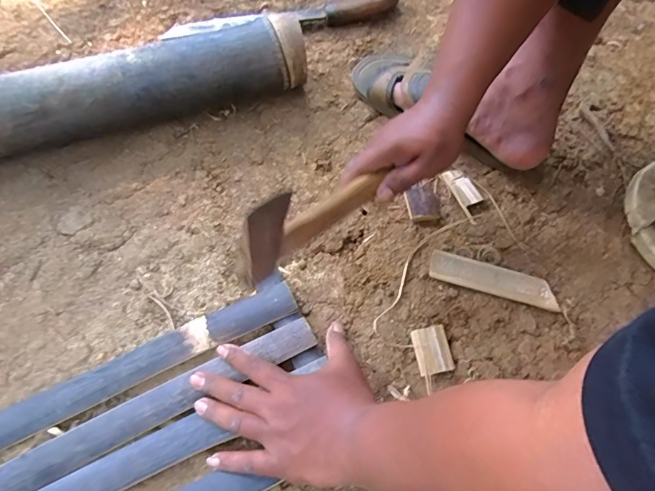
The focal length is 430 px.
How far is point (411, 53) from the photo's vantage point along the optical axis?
26.80 inches

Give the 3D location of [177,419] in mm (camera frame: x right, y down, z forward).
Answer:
(-146, 169, 416)

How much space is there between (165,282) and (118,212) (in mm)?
120

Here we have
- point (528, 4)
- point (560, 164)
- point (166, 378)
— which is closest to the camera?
point (528, 4)

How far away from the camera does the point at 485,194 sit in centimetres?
56.8

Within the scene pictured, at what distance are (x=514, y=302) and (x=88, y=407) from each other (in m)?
0.466

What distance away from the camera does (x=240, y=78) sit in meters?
0.555

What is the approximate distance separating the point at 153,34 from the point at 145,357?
52.4 cm

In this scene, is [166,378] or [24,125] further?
[24,125]

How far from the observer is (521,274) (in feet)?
1.664

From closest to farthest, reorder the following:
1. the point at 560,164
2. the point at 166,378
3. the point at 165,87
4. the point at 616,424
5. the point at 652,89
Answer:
the point at 616,424
the point at 166,378
the point at 165,87
the point at 560,164
the point at 652,89

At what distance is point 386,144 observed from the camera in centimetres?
41.5

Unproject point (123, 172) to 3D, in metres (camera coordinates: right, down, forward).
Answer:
(-0.269, -0.096, 0.563)

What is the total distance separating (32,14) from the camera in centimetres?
70.9

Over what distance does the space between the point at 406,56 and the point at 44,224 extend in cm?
56.0

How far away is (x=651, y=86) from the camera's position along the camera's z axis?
2.168ft

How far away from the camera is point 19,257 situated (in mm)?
502

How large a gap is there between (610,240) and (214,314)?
0.482 meters

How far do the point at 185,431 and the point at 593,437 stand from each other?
36.1 cm

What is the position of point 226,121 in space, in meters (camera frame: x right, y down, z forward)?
(-0.143, -0.175, 0.606)

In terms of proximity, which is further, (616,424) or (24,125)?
(24,125)

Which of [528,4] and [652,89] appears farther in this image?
[652,89]

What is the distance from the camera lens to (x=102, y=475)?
0.388 metres
